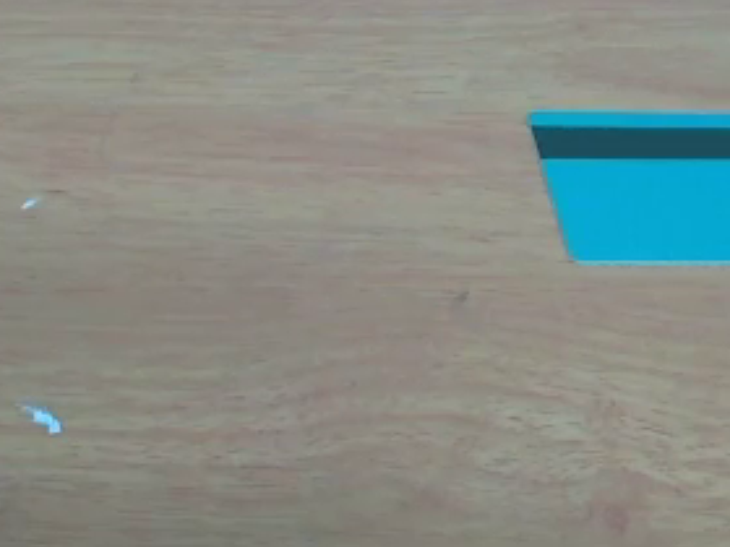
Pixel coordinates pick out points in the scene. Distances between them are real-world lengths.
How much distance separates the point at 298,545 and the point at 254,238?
77 millimetres

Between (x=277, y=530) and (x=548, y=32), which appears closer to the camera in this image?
(x=277, y=530)

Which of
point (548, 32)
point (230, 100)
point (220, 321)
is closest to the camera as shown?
point (220, 321)

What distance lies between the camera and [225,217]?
0.774 ft

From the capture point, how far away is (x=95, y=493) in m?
0.184

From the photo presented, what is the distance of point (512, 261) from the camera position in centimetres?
23.6

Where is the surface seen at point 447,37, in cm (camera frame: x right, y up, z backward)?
(2.3, 6.7, -29.3)

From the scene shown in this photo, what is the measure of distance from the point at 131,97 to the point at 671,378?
0.148 meters

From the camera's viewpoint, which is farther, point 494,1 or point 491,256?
point 494,1

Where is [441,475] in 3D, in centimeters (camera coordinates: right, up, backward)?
(1.4, -3.9, -19.6)

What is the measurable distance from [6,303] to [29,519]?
0.173 feet

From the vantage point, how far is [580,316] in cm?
22.7

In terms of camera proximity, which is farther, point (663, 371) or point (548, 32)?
point (548, 32)

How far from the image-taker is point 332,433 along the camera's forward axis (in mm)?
199

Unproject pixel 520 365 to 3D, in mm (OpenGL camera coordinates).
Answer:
(32, -19, -216)

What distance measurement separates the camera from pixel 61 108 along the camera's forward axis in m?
0.256

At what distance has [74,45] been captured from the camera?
0.274m

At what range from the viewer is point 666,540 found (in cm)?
19.1

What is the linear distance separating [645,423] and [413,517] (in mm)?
54

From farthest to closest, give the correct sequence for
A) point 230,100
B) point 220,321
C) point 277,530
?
point 230,100
point 220,321
point 277,530

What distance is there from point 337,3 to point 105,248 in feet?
0.376

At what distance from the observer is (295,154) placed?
0.828 ft

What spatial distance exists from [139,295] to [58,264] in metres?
0.020
